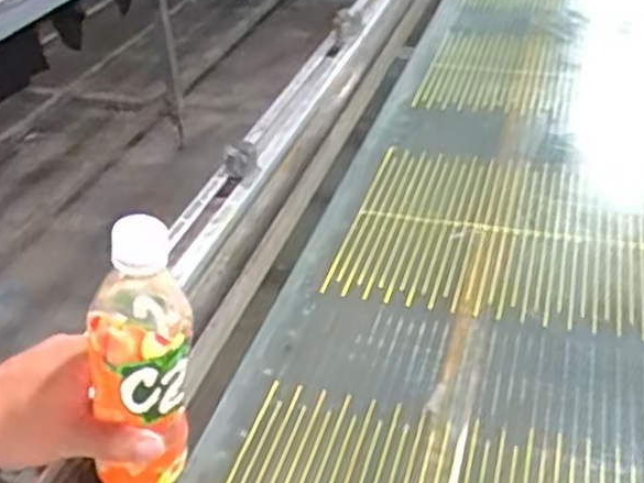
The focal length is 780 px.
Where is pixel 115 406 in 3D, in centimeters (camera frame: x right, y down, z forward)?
(-12.8, 10.2, 49.0)

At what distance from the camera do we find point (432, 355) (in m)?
0.635

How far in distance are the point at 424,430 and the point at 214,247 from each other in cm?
28.2

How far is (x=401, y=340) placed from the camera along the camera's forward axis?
65.3cm

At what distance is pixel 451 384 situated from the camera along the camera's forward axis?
2.012ft

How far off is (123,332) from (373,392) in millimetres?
235

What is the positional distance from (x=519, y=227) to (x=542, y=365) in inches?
7.74

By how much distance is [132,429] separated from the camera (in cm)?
49.1

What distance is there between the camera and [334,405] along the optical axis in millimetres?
613

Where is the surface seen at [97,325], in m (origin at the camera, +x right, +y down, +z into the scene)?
(-0.129, 0.048, 0.453)

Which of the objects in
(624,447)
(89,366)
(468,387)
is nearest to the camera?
(89,366)

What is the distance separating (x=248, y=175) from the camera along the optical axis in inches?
32.30

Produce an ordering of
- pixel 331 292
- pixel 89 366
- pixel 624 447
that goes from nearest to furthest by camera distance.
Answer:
pixel 89 366 < pixel 624 447 < pixel 331 292

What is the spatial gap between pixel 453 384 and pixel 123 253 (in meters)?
0.296

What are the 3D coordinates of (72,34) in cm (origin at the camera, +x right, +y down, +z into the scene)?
(-63.6, -52.7, 200.3)

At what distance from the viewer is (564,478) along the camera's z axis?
21.13 inches

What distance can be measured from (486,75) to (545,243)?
422 mm

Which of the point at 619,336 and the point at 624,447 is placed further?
the point at 619,336

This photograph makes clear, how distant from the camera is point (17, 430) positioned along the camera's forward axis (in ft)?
1.618

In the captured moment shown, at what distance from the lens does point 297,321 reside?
0.685 m

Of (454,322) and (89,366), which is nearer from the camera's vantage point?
(89,366)

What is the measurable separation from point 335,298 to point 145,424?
26.3 centimetres

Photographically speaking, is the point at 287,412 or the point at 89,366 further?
the point at 287,412
